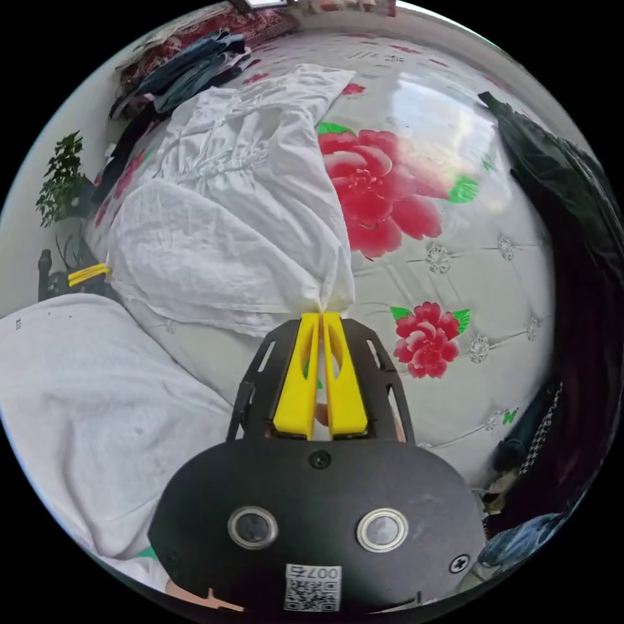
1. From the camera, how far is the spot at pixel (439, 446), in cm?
21 cm.
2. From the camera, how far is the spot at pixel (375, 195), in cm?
22 cm.
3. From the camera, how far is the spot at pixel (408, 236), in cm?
22 cm.
